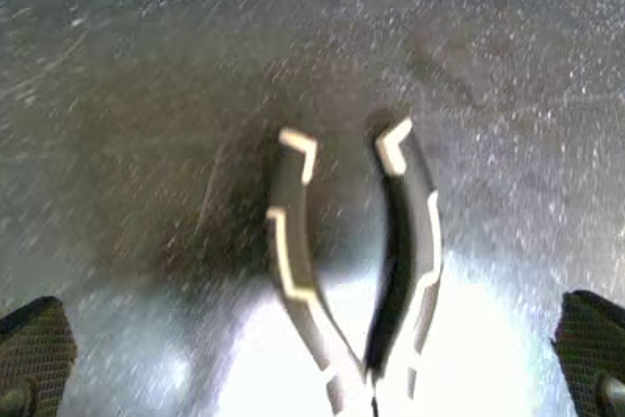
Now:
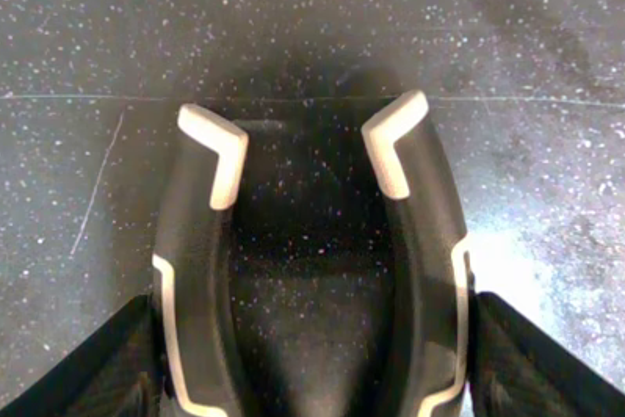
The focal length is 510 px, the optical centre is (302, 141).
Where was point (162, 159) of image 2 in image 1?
[246, 168]
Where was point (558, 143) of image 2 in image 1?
[461, 138]
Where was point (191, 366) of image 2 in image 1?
[293, 256]
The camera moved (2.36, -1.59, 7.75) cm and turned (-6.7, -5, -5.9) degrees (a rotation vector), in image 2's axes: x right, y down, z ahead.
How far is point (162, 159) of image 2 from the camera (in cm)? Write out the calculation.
In image 1: (246, 168)
Lens distortion: small
Corrected for the turn = (246, 168) rotated by (6.7, 5, 5.9) degrees = (291, 105)
Shift in x = 291 - 162 = 129 px
Pixels from centre = 291 - 302 = -11 px
Depth = (focal length * move right - pixels from centre * move ahead) / shift = (510 * 2.36 - (-11) * 7.75) / 129 = (1203.6 - (-85.25)) / 129 = 1288.85 / 129 = 10.0 cm
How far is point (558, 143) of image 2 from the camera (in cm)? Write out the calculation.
In image 1: (461, 138)
Lens distortion: small
Corrected for the turn = (461, 138) rotated by (6.7, 5, 5.9) degrees = (515, 96)
Shift in y = 96 - 143 = -47 px
Pixels from centre = 96 - 141 = -45 px
Depth = (focal length * move down - pixels from centre * move ahead) / shift = (510 * (-1.59) - (-45) * 7.75) / (-47) = (-810.9 - (-348.75)) / (-47) = -462.15 / (-47) = 9.8 cm
